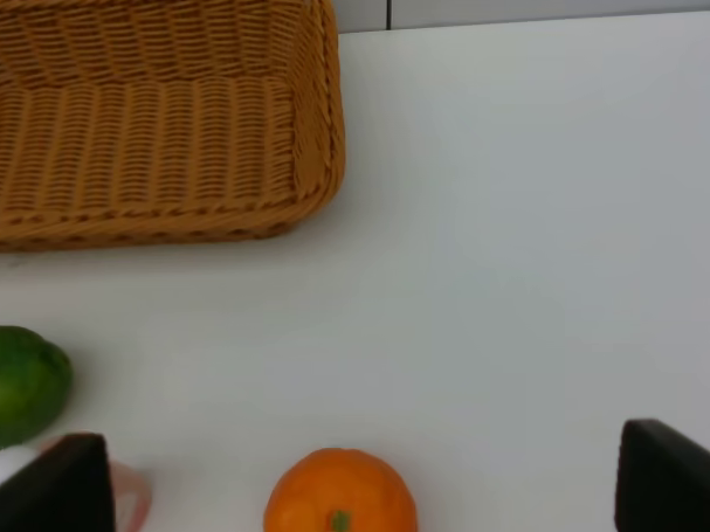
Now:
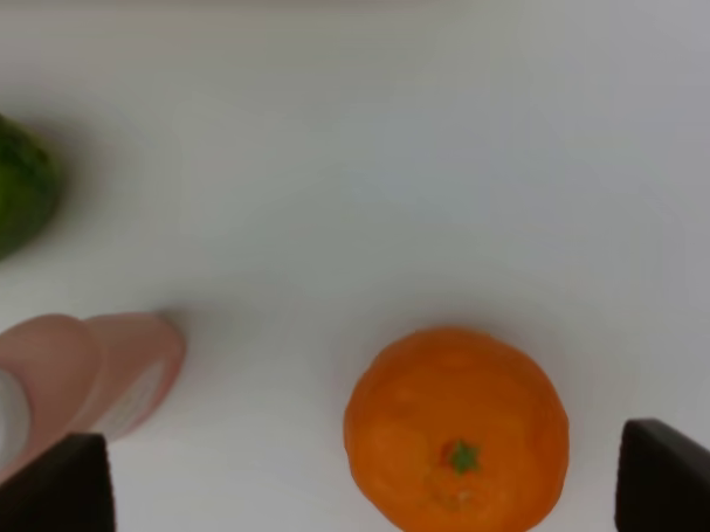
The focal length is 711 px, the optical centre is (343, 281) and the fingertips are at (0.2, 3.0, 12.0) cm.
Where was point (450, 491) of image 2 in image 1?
out of view
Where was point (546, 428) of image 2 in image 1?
[395, 500]
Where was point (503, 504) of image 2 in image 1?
out of view
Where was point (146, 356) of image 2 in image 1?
[125, 482]
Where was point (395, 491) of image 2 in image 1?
out of view
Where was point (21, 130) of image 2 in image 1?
[53, 343]
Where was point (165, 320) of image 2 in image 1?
[139, 474]
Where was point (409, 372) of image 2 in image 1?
[304, 474]
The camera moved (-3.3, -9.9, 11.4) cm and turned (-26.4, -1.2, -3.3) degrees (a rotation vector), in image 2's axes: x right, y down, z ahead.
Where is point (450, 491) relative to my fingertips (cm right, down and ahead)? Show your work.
Match in image 1: out of view, so can't triangulate
Depth by eye ≈ 22.0 cm
Right of the camera = (x - centre x) * depth / focal length = (450 - 343) * 22.0 / 711 = 3.3 cm
Down from the camera = (y - centre y) * depth / focal length = (491 - 281) * 22.0 / 711 = 6.5 cm
From the fingertips = (right, down, depth) - fingertips = (3.3, 6.5, 22.0) - (0.2, 3.0, 12.0) = (3.1, 3.5, 10.0) cm
Would the fingertips close on that exact spot? no
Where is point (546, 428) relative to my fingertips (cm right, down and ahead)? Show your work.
Match in image 1: (395, 500)
Lens distortion: small
Without the rotation = (395, 500) rotated by (26.4, 1.2, 3.3) degrees = (405, 168)
Parallax in y = 168 - 428 = -260 px
Pixels from centre = 168 - 281 = -113 px
Depth = (focal length * move down - pixels from centre * move ahead) / parallax = (711 * (-9.9) - (-113) * 11.4) / (-260) = (-7038.9 - (-1288.2)) / (-260) = -5750.7 / (-260) = 22.1 cm
Right of the camera = (x - centre x) * depth / focal length = (546 - 343) * 22.1 / 711 = 6.3 cm
Down from the camera = (y - centre y) * depth / focal length = (428 - 281) * 22.1 / 711 = 4.6 cm
From the fingertips = (right, down, depth) - fingertips = (6.3, 4.6, 22.1) - (0.2, 3.0, 12.0) = (6.1, 1.6, 10.1) cm
Would the fingertips close on that exact spot? no
